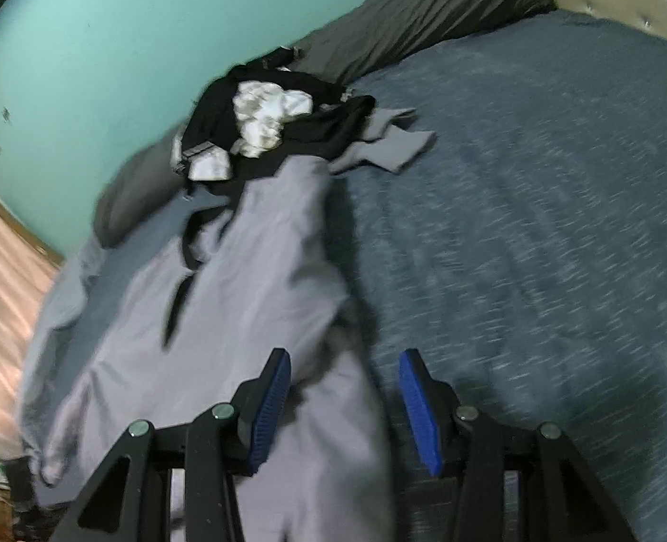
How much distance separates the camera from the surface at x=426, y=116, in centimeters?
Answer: Looks like 34.5 cm.
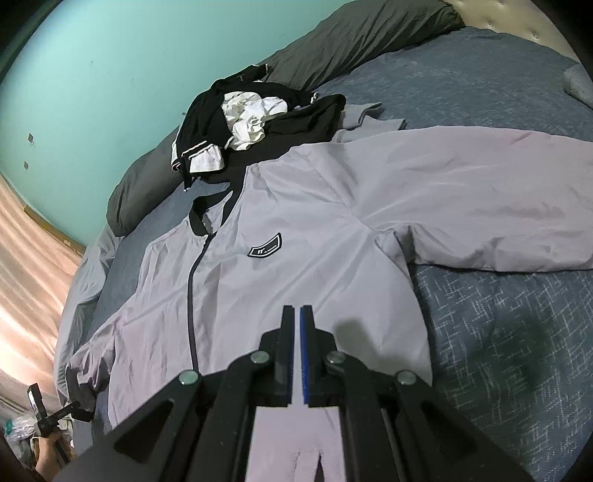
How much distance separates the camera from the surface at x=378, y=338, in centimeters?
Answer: Looks like 12.2 cm.
